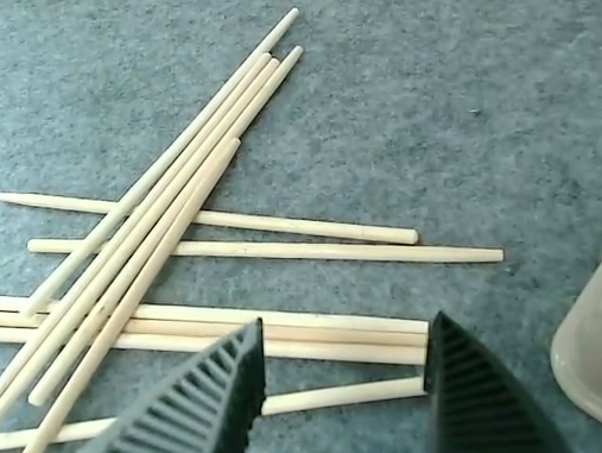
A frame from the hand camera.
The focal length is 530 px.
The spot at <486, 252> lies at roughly 18.8 cm from the camera.
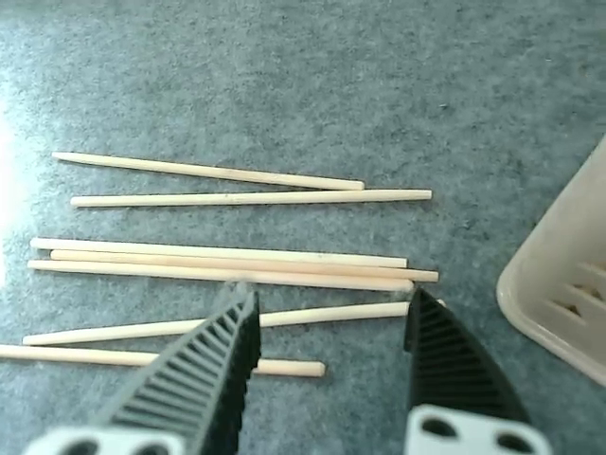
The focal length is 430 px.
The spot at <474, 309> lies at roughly 17.5 cm from the camera.
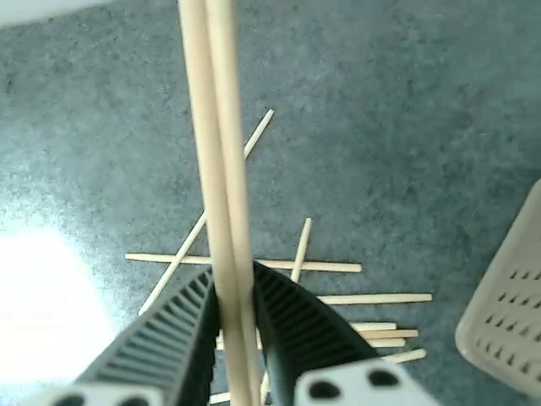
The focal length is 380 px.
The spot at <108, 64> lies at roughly 35.7 cm from the camera.
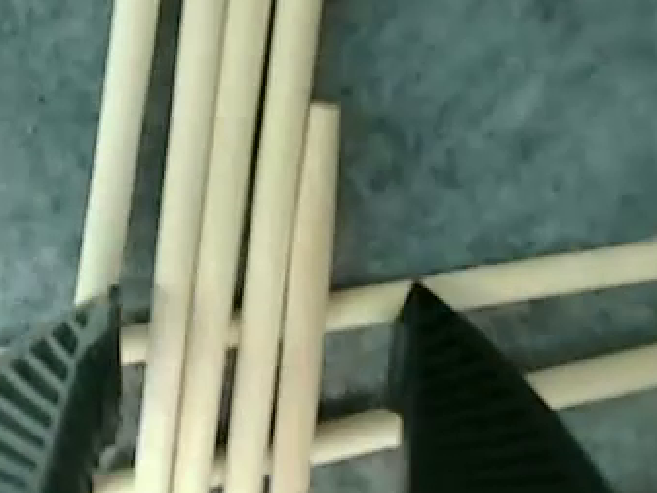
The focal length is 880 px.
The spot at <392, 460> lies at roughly 13.6 cm from the camera.
